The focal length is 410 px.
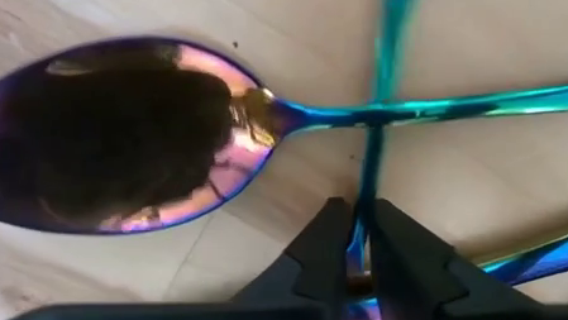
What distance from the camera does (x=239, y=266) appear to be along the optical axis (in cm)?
10.9

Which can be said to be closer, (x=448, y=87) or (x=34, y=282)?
(x=448, y=87)

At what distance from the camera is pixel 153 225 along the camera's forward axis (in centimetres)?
10.3

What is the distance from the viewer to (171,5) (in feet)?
0.282

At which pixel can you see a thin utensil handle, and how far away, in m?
(364, 187), 0.098 m

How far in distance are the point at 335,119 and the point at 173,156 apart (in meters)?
0.037

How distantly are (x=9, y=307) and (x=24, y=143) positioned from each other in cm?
4.9

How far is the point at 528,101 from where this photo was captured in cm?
8.9

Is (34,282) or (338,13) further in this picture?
(34,282)

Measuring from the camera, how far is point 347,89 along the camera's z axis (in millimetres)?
90

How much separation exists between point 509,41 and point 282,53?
0.164 feet

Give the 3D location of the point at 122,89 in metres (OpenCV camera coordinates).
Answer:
(-0.034, -0.015, 0.090)

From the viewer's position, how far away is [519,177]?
98mm

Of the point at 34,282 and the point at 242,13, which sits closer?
the point at 242,13

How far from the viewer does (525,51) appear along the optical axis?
85 millimetres

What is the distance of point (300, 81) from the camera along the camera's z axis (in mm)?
90

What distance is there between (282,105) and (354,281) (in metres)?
0.050

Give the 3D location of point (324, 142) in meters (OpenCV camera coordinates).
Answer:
(0.009, -0.004, 0.093)
